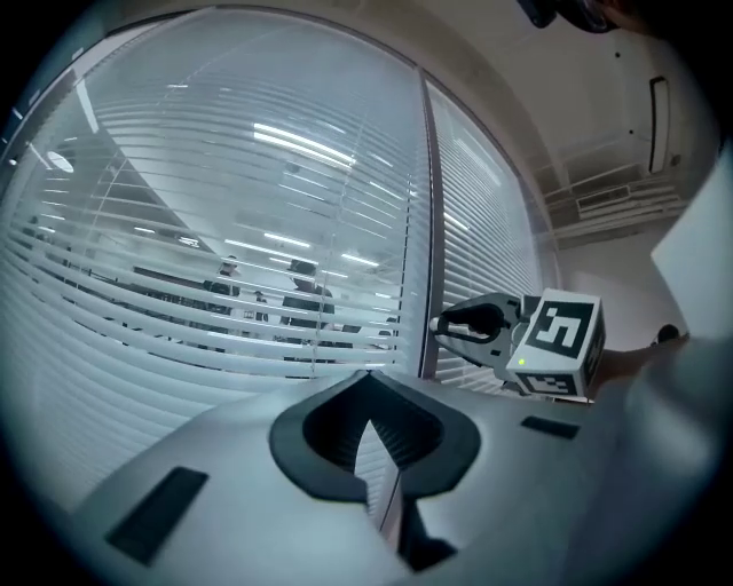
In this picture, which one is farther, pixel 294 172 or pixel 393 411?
pixel 294 172

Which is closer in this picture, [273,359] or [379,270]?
[273,359]

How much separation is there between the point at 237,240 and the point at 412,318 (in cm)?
26.6

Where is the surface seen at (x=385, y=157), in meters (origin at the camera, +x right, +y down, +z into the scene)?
(0.034, -0.248, 0.273)

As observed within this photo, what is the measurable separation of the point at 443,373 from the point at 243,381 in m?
0.319

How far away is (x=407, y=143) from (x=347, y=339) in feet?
1.350

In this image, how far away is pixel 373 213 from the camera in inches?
9.90

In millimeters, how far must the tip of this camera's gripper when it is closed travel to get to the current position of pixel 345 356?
119

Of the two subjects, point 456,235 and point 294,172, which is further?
point 456,235

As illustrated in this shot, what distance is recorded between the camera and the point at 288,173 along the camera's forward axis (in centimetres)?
19.3

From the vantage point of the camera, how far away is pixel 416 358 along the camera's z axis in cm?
26.3

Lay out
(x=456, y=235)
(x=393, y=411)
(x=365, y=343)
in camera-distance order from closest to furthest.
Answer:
(x=393, y=411) < (x=365, y=343) < (x=456, y=235)

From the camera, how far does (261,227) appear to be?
182 mm

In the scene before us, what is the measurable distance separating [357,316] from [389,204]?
0.189 metres

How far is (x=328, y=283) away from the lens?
8.60 inches

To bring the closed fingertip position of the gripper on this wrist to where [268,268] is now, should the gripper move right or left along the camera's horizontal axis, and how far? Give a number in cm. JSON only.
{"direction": "left", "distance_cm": 12.4}

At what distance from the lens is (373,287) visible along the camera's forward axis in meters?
0.248

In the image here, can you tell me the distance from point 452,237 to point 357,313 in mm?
269

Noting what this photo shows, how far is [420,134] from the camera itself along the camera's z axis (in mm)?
332

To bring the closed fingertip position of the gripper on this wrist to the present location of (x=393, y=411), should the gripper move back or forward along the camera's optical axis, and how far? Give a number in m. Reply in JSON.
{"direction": "back", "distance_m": 0.031}

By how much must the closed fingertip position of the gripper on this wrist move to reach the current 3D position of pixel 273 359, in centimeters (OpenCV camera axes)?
(-11.6, 2.6, 6.7)

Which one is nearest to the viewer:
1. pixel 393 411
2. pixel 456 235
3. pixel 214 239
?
pixel 393 411

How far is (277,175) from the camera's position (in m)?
0.186

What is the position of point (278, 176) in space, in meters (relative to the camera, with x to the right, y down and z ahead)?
(-0.115, -0.149, 0.187)

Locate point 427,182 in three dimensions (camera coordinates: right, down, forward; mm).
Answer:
(126, -226, 314)

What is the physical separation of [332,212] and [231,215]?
0.128 m

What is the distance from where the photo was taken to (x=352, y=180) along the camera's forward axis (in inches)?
9.35
